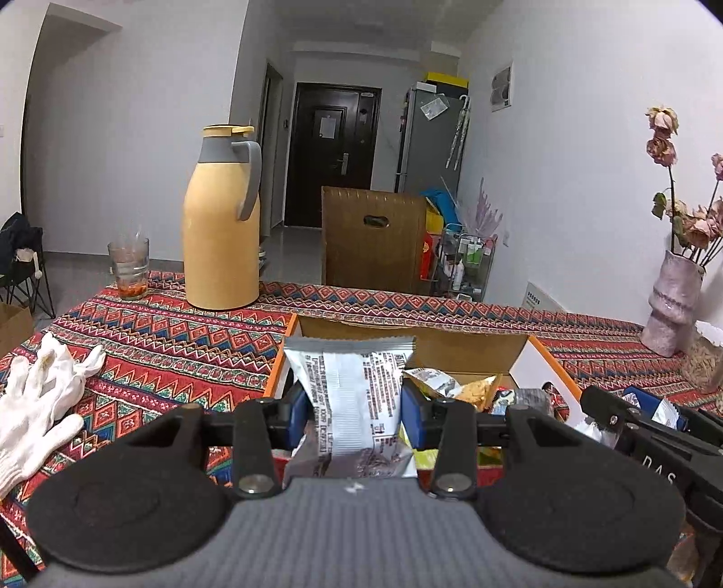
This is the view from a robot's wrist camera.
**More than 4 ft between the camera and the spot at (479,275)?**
Yes.

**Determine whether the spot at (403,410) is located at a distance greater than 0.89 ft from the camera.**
No.

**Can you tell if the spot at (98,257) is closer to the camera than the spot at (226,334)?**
No.

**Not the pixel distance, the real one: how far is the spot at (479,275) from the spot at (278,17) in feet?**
The real-world distance between the spot at (479,275) and the spot at (278,17) is approximately 11.0 ft.

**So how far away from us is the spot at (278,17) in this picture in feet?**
The distance between the lens and the spot at (278,17) is 8.5 ft.

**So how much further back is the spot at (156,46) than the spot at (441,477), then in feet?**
The extra depth of the spot at (156,46) over the spot at (441,477) is 6.1 ft.

